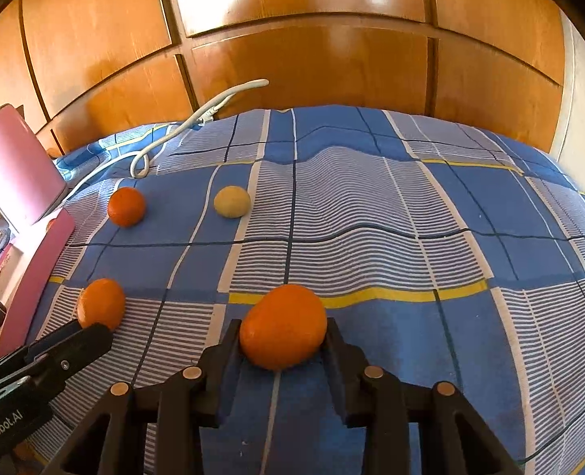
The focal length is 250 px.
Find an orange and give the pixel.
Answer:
[283, 327]

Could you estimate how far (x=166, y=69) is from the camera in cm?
30.1

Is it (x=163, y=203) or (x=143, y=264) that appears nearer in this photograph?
(x=143, y=264)

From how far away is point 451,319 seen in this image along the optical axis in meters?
0.112

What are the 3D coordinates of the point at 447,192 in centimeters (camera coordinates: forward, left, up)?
(19.0, -14.0, 4.3)

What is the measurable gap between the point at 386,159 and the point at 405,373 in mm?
201

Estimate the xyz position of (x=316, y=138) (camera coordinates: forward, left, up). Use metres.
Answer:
(0.264, -0.027, 0.112)

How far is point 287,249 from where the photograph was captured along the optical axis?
0.163m

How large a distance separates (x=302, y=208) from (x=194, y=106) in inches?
12.48

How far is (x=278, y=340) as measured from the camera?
0.297ft

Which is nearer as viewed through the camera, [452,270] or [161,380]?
[161,380]

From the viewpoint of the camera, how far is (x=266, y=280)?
14.7cm

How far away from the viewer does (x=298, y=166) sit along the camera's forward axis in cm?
23.2

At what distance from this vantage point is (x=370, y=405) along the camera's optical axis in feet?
0.205

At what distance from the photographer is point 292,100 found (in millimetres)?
352

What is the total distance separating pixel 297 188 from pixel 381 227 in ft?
0.261

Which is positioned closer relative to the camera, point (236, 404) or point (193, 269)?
point (236, 404)

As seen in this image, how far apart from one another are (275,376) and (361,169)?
0.595 ft
